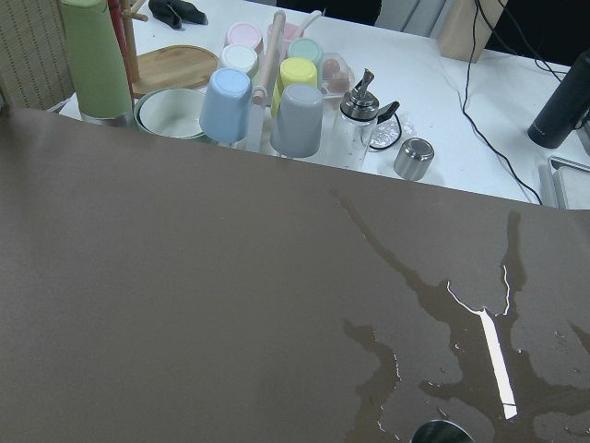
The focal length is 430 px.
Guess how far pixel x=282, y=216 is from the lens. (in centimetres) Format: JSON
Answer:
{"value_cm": 51}
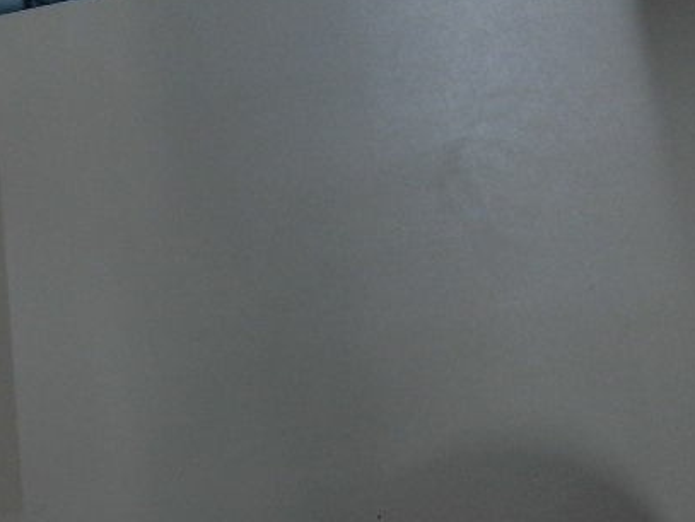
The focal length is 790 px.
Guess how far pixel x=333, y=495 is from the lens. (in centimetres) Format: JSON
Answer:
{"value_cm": 43}
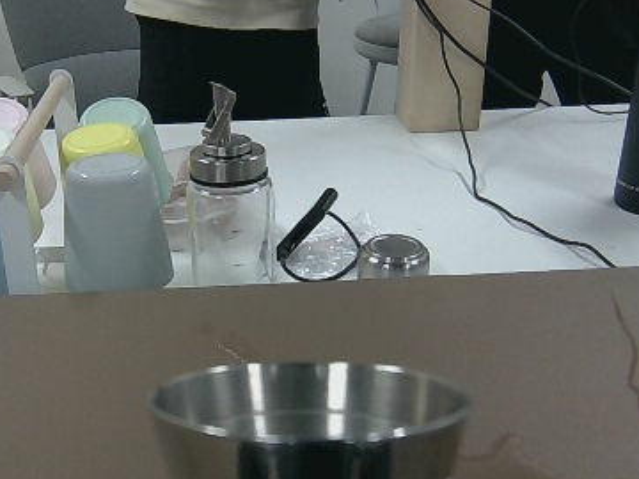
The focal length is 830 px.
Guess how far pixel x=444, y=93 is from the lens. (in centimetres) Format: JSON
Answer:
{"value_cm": 109}
